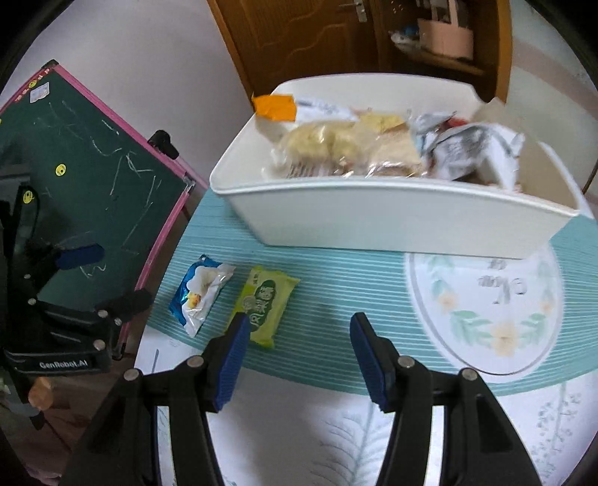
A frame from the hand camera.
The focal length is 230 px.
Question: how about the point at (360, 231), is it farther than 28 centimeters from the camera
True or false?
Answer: False.

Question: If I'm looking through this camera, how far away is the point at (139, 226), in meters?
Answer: ~0.445 meters.

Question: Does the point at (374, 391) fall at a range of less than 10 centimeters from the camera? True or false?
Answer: True.

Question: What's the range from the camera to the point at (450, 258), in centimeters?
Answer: ~17.2 centimeters.

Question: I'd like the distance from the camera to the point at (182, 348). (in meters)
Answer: ~0.188 meters.

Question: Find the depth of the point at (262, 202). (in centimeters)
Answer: ~15.6 centimeters.

